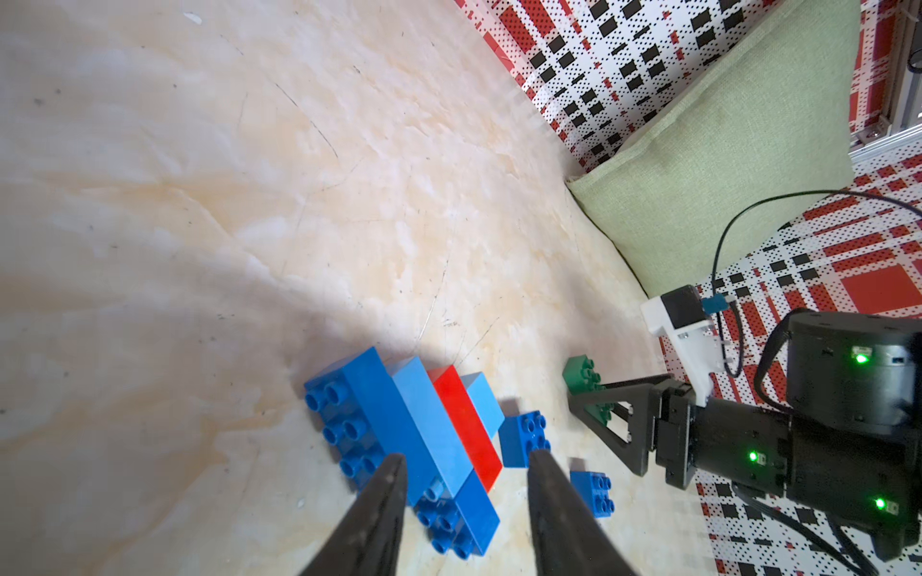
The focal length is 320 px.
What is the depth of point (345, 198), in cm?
19.8
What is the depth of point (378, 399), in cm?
14.1
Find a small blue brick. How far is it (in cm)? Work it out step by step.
Position in the image: (462, 521)
Opposite edges: (431, 538), (492, 505)
Apparent span = sqrt((492 - 431)**2 + (538 - 505)**2) = 69 px
Actual span ~ 3.6 cm
Distance from the camera = focal length * actual span / apparent span = 320 * 3.6 / 69 = 16.7 cm
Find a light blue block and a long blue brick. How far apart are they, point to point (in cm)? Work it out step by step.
Light blue block: at (408, 373), depth ~ 15.6 cm
Long blue brick: at (353, 394), depth ~ 13.4 cm
Difference in the image plane ~ 1.9 cm
Depth difference = 15.6 - 13.4 = 2.2 cm
Straight-line distance = sqrt(difference in the image plane**2 + depth difference**2) = sqrt(1.9**2 + 2.2**2) = 2.9 cm
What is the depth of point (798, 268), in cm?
61.9
